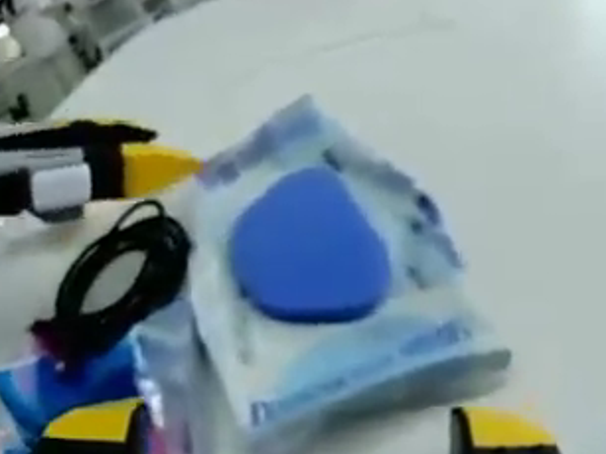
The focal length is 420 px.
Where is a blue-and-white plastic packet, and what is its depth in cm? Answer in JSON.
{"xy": [350, 379], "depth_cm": 14.0}
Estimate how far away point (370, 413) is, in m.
0.152
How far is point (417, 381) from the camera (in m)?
0.137
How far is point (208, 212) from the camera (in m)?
0.264
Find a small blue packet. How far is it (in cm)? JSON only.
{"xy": [74, 395], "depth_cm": 18.2}
